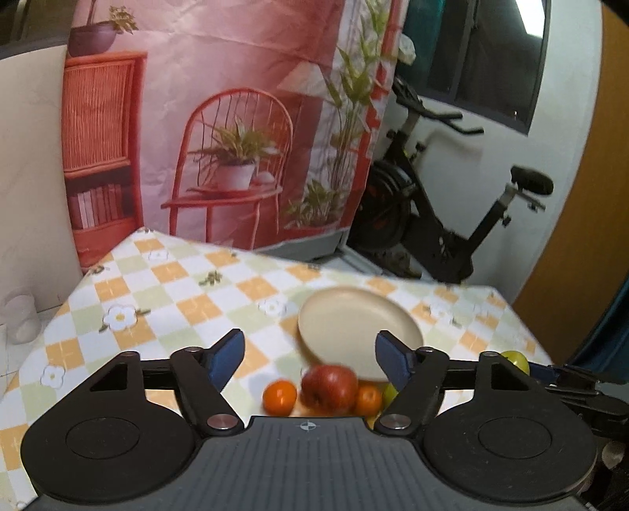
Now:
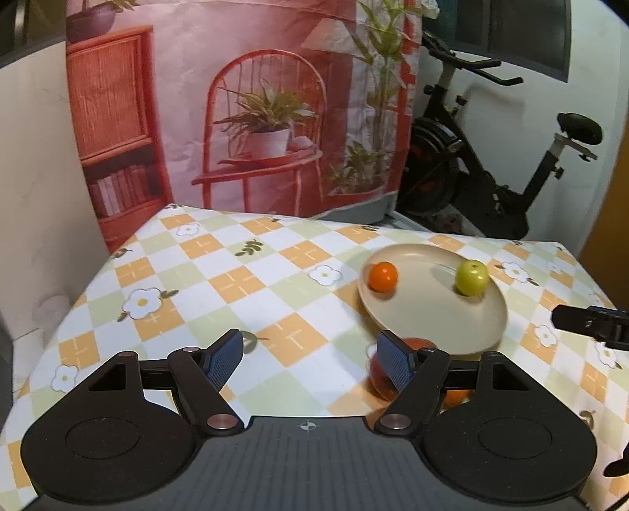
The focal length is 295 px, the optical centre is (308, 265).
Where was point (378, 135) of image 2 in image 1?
[337, 174]
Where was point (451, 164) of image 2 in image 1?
[403, 206]
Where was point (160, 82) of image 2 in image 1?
[145, 109]
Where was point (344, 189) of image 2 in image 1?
[299, 223]
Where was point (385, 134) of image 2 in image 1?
[343, 174]
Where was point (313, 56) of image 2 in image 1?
[286, 97]
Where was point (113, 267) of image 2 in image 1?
[92, 282]
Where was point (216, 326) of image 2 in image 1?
[182, 343]
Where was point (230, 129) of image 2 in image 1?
[201, 160]
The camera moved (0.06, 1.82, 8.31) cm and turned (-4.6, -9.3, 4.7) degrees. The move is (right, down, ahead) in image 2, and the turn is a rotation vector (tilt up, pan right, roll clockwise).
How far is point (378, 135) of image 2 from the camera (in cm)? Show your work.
Match in image 1: (337, 174)
Lens distortion: too large to triangulate
Estimated depth ≈ 108.7 cm
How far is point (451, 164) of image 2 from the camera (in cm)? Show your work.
Match in image 1: (403, 206)
Lens distortion: too large to triangulate
Estimated depth ≈ 117.1 cm
